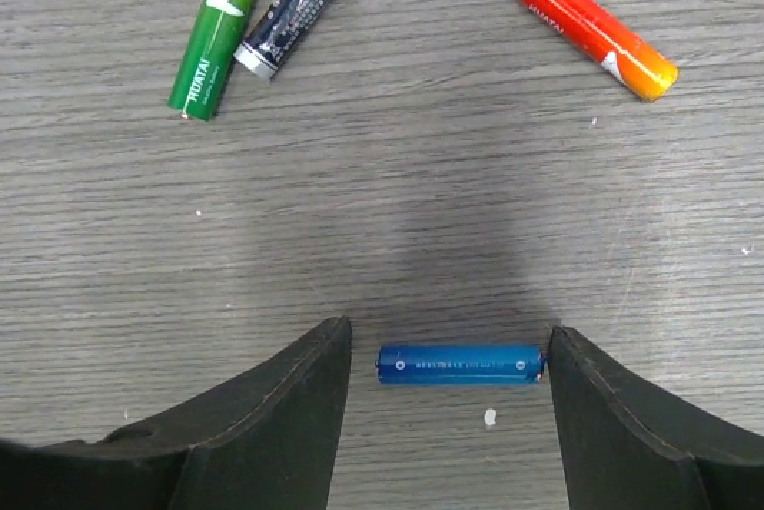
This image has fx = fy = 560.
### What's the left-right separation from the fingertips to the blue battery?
right 0.4 cm

